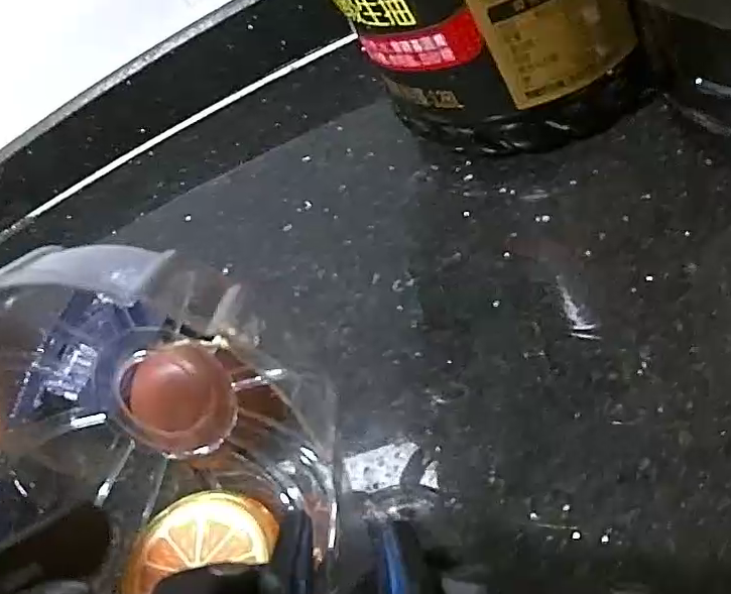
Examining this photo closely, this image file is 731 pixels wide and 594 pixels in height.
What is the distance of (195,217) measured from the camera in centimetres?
30.9

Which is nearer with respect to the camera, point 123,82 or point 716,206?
point 716,206

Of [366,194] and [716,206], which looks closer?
[716,206]

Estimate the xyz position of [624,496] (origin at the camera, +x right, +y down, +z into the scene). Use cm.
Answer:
(5.8, 4.3, 15.5)

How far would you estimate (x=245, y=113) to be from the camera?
34.3 centimetres

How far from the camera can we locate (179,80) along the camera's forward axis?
35.1 cm

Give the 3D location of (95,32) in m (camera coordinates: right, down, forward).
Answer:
(-0.133, -0.134, 0.340)

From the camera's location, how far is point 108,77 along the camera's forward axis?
13.99 inches

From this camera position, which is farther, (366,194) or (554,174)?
(366,194)

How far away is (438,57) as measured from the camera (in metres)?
0.211

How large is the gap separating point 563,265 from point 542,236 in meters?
0.014

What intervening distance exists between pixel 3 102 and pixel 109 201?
8.8 cm

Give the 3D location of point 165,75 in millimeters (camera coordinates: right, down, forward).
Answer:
(-97, -110, 347)

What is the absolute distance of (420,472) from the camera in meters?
0.183

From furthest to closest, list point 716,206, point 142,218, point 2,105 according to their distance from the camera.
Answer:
point 2,105 > point 142,218 > point 716,206

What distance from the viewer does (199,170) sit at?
0.332 metres

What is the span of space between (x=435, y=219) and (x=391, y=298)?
0.103 feet

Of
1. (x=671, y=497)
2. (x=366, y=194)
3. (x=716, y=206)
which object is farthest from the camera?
(x=366, y=194)

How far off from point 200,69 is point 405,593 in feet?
0.999

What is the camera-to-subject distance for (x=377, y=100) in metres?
0.297

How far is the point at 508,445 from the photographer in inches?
6.95

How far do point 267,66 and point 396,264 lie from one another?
163 millimetres

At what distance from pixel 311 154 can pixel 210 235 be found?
2.03 inches
